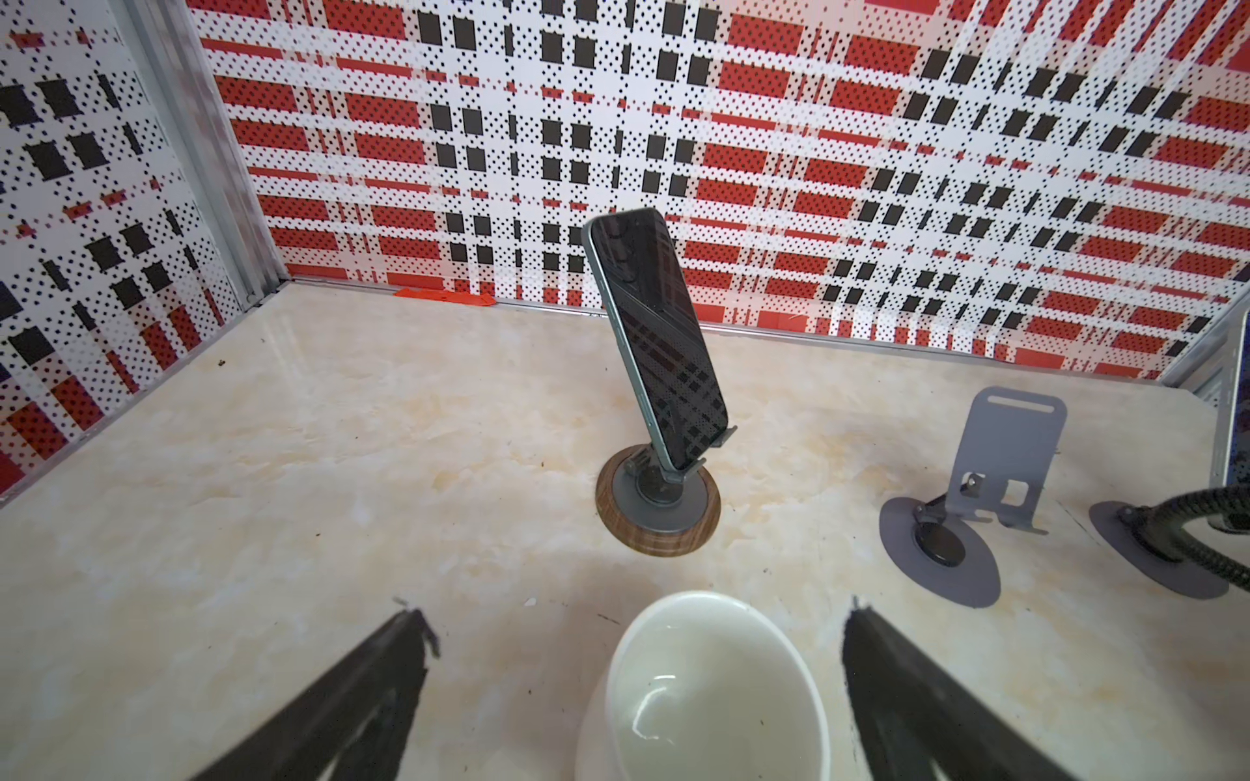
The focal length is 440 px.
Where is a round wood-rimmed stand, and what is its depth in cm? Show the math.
Location: (661, 530)
Opposite edges: (597, 479), (715, 527)
Span in pixels = √((715 − 597)² + (527 − 479)²) = 127 px
Actual span ≈ 9.2 cm
Distance from the camera = focal length × actual span / span in pixels = 440 × 9.2 / 127 = 31.9 cm
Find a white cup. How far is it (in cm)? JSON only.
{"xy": [700, 676], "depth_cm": 20.6}
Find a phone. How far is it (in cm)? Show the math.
Location: (627, 239)
Opposite edges: (617, 213), (699, 457)
Span in pixels = √((699 − 617)² + (457 − 213)²) = 257 px
Actual span ≈ 14.6 cm
Distance from the camera = focal length × actual span / span in pixels = 440 × 14.6 / 257 = 25.0 cm
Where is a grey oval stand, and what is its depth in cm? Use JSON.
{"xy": [1013, 427], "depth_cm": 27.8}
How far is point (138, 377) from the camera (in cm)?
40.6
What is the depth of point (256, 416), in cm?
34.3
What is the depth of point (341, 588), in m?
0.256
